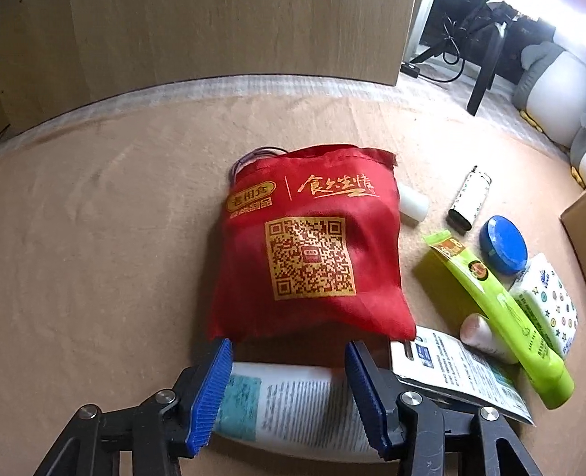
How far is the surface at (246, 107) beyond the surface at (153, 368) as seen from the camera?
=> 12.2 cm.
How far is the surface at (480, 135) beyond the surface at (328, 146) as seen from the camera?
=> 10.6 cm.
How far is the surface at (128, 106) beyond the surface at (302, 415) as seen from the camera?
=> 15.9 cm.
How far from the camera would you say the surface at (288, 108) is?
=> 25.9 cm.
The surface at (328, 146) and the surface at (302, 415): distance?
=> 15.9 cm.
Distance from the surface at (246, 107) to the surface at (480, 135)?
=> 28.9 cm.
